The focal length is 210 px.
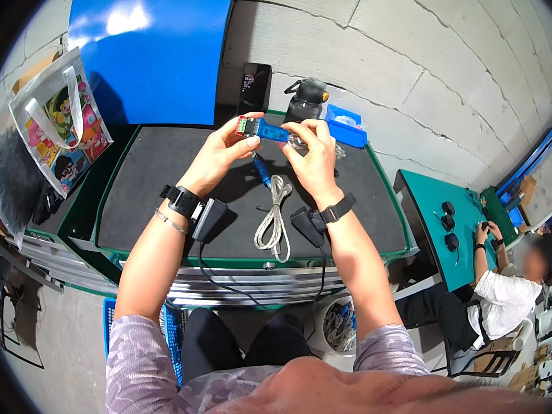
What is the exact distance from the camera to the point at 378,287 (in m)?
0.323

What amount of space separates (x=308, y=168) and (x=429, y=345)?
1741mm

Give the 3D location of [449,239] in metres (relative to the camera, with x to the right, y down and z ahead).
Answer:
(0.723, 0.139, 0.661)

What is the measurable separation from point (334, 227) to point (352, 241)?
4.0 centimetres

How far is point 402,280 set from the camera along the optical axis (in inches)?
55.28

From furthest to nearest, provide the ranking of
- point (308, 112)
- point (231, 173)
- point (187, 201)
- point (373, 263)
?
1. point (308, 112)
2. point (231, 173)
3. point (373, 263)
4. point (187, 201)

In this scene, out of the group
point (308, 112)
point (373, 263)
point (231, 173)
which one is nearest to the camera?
point (373, 263)

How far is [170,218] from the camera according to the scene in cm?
27.4

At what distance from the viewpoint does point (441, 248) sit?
0.648m

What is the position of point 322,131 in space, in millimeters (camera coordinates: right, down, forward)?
(76, -125, 332)

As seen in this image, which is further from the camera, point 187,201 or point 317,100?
point 317,100

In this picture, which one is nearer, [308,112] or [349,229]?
[349,229]

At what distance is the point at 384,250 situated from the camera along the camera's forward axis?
0.420 meters

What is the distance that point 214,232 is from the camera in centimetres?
33.4

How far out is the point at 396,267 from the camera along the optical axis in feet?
4.768

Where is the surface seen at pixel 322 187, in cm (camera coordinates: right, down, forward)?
(7.4, -3.1, 33.4)

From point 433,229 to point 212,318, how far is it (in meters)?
0.909

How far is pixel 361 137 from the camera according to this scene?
1.891 feet

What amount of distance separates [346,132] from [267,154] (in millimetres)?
256

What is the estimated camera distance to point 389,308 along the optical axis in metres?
0.300

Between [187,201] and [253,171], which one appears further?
[253,171]

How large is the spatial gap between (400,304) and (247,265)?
4.365ft

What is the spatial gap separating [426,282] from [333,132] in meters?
0.734
